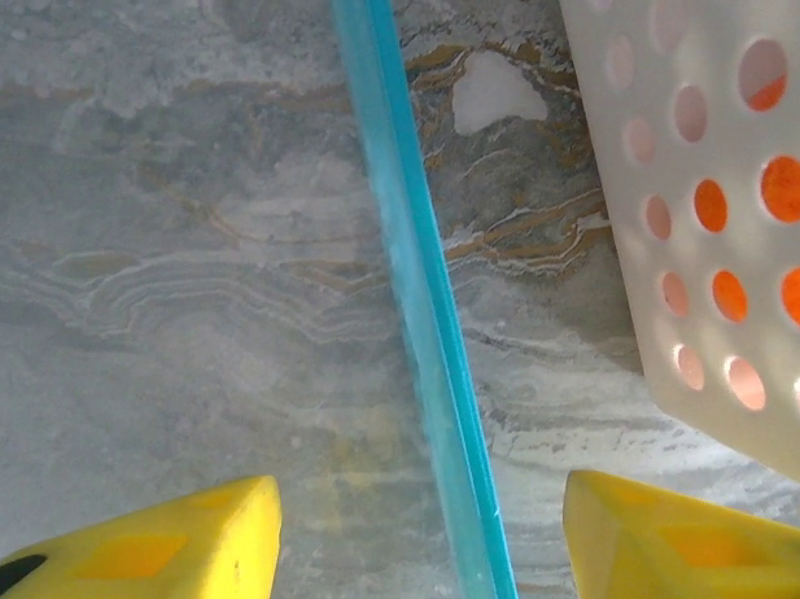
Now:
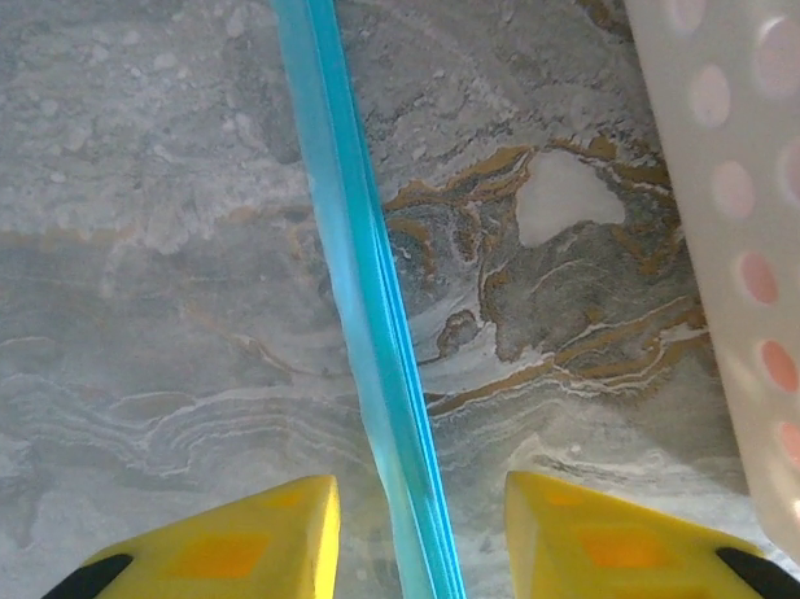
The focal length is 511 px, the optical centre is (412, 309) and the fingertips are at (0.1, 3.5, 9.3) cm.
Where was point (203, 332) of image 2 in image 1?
[155, 194]
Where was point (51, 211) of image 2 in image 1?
[8, 67]
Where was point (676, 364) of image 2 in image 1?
[590, 250]
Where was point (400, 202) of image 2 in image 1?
[347, 86]
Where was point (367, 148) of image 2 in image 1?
[322, 35]
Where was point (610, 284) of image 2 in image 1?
[533, 173]
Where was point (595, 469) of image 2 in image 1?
[519, 345]
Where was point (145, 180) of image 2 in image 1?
[108, 46]
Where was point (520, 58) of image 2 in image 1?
out of view
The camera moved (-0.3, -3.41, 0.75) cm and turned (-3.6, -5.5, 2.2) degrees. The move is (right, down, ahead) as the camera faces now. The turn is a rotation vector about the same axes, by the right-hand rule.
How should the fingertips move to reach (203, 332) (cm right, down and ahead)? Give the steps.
In image 1: (155, 194)
Lens distortion: small
Corrected for the turn = (155, 194) rotated by (3.6, 5.5, -2.2) degrees = (206, 174)
Parallax in y = 174 − 332 = -158 px
Pixels from centre = 174 − 309 = -135 px
Depth = (focal length × move down − pixels from centre × move ahead) ÷ parallax = (511 × (-3.41) − (-135) × 0.75) ÷ (-158) = (-1742.51 − (-101.25)) ÷ (-158) = -1641.26 ÷ (-158) = 10.4 cm
Right of the camera = (x − centre x) × depth ÷ focal length = (203 − 412) × 10.4 ÷ 511 = -4.3 cm
Down from the camera = (y − centre y) × depth ÷ focal length = (332 − 309) × 10.4 ÷ 511 = 0.5 cm
Offset = (right, down, depth) − fingertips = (-4.3, 0.5, 10.4) − (0.1, 3.5, 9.3) = (-4.4, -3.0, 1.1) cm
Between the fingers? no
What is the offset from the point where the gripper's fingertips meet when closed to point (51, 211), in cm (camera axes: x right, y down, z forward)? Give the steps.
In image 1: (8, 67)
Lens distortion: small
Corrected for the turn = (8, 67) rotated by (3.6, 5.5, -2.2) degrees = (63, 59)
Parallax in y = 59 − 211 = -152 px
Pixels from centre = 59 − 309 = -250 px
Depth = (focal length × move down − pixels from centre × move ahead) ÷ parallax = (511 × (-3.41) − (-250) × 0.75) ÷ (-152) = (-1742.51 − (-187.5)) ÷ (-152) = -1555.01 ÷ (-152) = 10.2 cm
Right of the camera = (x − centre x) × depth ÷ focal length = (51 − 412) × 10.2 ÷ 511 = -7.2 cm
Down from the camera = (y − centre y) × depth ÷ focal length = (211 − 309) × 10.2 ÷ 511 = -2.0 cm
Offset = (right, down, depth) − fingertips = (-7.2, -2.0, 10.2) − (0.1, 3.5, 9.3) = (-7.3, -5.5, 0.9) cm
Between the fingers? no
